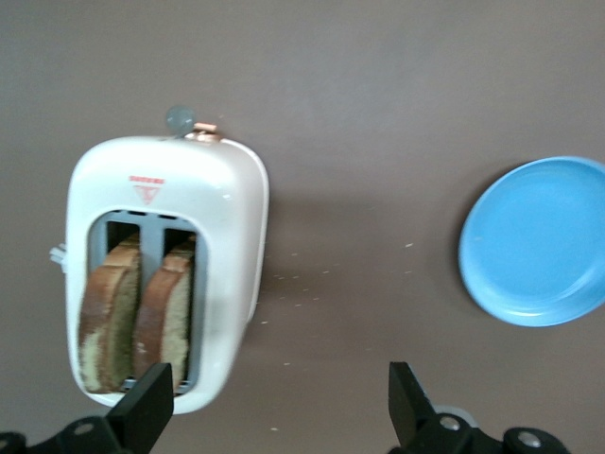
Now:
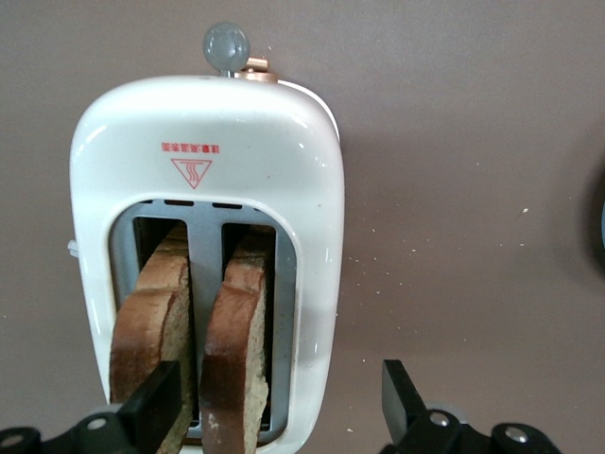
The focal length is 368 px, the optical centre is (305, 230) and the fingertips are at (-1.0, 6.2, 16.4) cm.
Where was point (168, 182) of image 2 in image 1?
[131, 199]
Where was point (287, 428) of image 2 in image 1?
[200, 380]
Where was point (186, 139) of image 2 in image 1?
[144, 174]
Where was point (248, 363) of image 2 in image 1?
[168, 315]
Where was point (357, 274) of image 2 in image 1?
[281, 289]
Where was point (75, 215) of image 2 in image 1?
[68, 218]
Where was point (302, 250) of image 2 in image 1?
[211, 247]
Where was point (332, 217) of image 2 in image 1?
[233, 228]
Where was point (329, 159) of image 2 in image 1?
[232, 192]
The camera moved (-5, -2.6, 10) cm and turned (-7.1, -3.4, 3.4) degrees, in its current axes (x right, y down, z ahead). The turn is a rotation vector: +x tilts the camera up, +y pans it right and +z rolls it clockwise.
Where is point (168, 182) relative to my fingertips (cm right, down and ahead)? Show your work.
In image 1: (131, 199)
Lens distortion: small
Corrected for the turn = (131, 199) rotated by (7.1, 3.4, -3.4) degrees = (152, 164)
Disparity in y = 164 - 182 = -18 px
Pixels from centre = 164 - 230 = -66 px
Depth = (focal length × move down - pixels from centre × move ahead) / disparity = (368 × (-2.6) - (-66) × 10) / (-18) = (-956.8 - (-660)) / (-18) = -296.8 / (-18) = 16.5 cm
Right of the camera = (x - centre x) × depth / focal length = (168 - 305) × 16.5 / 368 = -6.1 cm
Down from the camera = (y - centre y) × depth / focal length = (182 - 230) × 16.5 / 368 = -2.2 cm
From the fingertips = (right, down, depth) - fingertips = (-6.1, -2.2, 16.5) - (-1.0, 6.2, 16.4) = (-5.1, -8.4, 0.1) cm
Between the fingers? no
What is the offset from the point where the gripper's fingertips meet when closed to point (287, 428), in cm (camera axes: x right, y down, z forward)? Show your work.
In image 1: (200, 380)
Lens distortion: small
Corrected for the turn = (200, 380) rotated by (7.1, 3.4, -3.4) degrees = (234, 332)
Disparity in y = 332 - 428 = -96 px
Pixels from centre = 332 - 230 = 102 px
Depth = (focal length × move down - pixels from centre × move ahead) / disparity = (368 × (-2.6) - 102 × 10) / (-96) = (-956.8 - 1020) / (-96) = -1976.8 / (-96) = 20.6 cm
Right of the camera = (x - centre x) × depth / focal length = (287 - 305) × 20.6 / 368 = -1.0 cm
Down from the camera = (y - centre y) × depth / focal length = (428 - 230) × 20.6 / 368 = 11.1 cm
From the fingertips = (right, down, depth) - fingertips = (-1.0, 11.1, 20.6) - (-1.0, 6.2, 16.4) = (0.0, 4.9, 4.2) cm
Between the fingers? no
